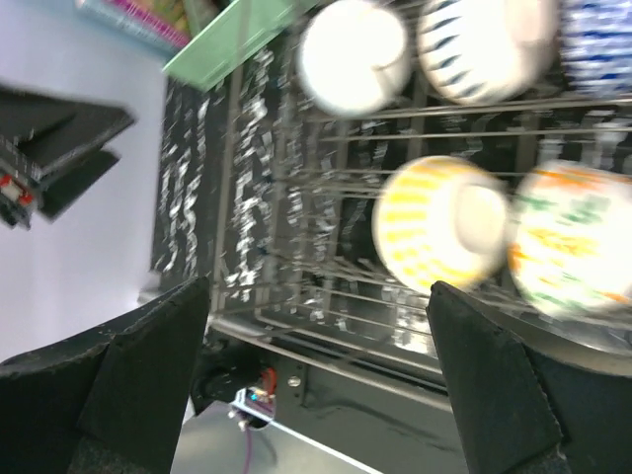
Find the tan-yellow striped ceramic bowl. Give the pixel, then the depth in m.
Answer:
[439, 222], 0.285 m

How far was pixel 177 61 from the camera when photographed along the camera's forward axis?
21.97 inches

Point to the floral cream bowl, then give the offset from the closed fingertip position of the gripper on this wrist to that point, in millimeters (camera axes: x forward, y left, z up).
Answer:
(574, 243), offset (96, -165, 18)

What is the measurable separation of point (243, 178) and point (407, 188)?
13.81 inches

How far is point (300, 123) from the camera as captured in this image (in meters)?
0.542

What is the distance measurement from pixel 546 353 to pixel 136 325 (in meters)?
0.096

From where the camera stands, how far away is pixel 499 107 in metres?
0.398

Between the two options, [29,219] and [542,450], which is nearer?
[542,450]

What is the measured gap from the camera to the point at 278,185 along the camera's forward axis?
1.848 ft

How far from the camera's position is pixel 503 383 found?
0.090m

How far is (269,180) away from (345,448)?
1.257 feet

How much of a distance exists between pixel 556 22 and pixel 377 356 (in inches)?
14.91

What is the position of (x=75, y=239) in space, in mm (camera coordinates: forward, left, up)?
(638, 407, 3)

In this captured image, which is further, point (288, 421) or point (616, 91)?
point (288, 421)

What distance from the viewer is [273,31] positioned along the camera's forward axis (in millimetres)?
552

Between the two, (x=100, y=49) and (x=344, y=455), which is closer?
(x=344, y=455)

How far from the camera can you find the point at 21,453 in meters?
0.061

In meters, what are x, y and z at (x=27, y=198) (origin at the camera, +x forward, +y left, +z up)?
(0.236, 0.181, 0.026)

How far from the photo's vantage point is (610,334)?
13.84 inches
